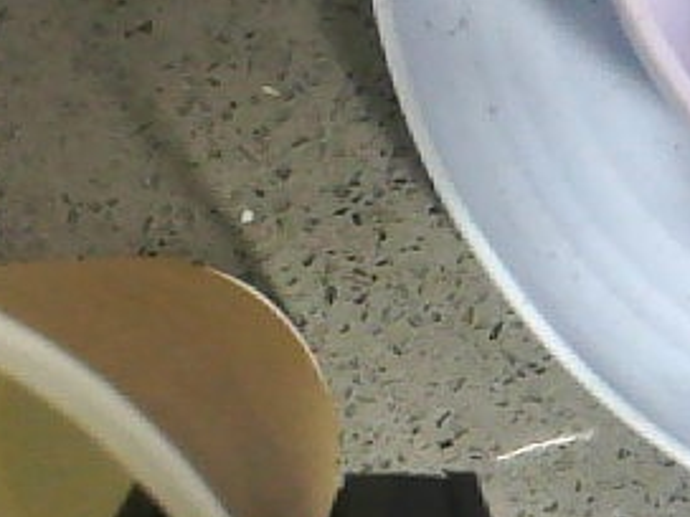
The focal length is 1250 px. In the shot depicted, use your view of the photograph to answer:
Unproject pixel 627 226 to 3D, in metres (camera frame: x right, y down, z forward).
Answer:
(0.049, -0.005, 0.217)

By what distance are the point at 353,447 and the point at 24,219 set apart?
0.248ft

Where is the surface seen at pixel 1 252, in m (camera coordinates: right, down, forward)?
(-0.065, -0.001, 0.234)

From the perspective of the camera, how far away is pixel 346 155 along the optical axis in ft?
0.765

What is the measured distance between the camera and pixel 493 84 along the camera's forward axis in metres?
0.212

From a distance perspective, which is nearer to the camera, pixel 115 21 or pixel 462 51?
pixel 462 51

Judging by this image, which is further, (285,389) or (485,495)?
(485,495)

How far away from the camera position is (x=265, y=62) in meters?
0.234

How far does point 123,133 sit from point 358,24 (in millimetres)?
49

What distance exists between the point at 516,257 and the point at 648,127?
0.035 m

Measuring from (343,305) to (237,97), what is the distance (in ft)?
0.144

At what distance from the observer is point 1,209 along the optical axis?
23.5cm

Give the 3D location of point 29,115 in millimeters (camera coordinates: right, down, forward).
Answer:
(-60, -27, 235)

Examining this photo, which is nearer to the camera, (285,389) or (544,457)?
(285,389)

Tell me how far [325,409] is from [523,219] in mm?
47

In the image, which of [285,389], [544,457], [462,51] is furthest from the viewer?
[544,457]

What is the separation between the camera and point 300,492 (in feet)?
0.347

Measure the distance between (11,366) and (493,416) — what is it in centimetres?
16.3

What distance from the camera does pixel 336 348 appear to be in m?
0.233

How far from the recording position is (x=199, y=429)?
0.289 feet

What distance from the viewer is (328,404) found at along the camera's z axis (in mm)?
224

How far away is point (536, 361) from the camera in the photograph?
0.232m

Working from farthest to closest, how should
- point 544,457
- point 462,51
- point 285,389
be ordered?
point 544,457 → point 462,51 → point 285,389
